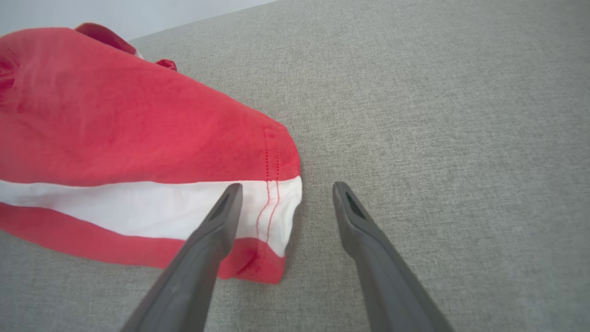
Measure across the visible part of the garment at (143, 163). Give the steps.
Physical span ≈ 12.3 cm
Edge pixels: (130, 265), (158, 61)
Span in the image = sqrt((158 - 130)^2 + (265 - 61)^2) = 206 px
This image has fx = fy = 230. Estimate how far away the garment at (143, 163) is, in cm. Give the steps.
Depth = focal length * physical span / span in the image = 230 * 12.3 / 206 = 13.7 cm
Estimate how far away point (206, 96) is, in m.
0.128
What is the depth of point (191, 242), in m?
0.075
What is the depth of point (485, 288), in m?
0.095
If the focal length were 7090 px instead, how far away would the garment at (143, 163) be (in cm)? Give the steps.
Depth = focal length * physical span / span in the image = 7090 * 12.3 / 206 = 423.3 cm
